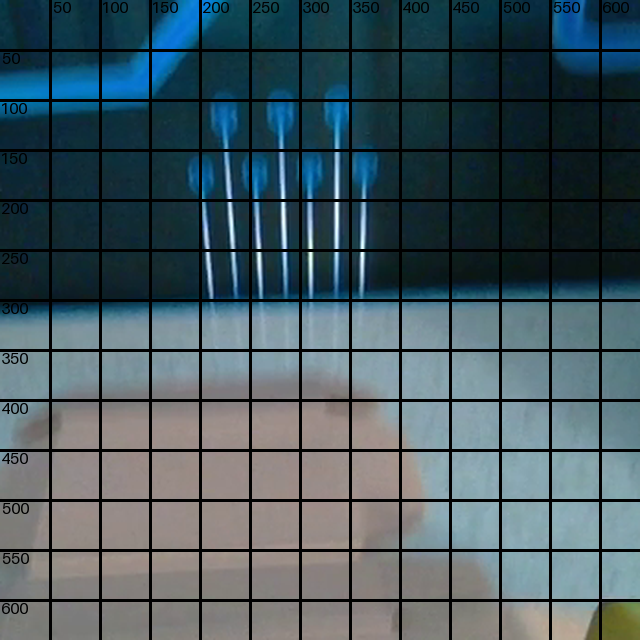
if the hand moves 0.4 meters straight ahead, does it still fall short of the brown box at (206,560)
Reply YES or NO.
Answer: NO
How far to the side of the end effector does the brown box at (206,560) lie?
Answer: 0.008 meters to the left
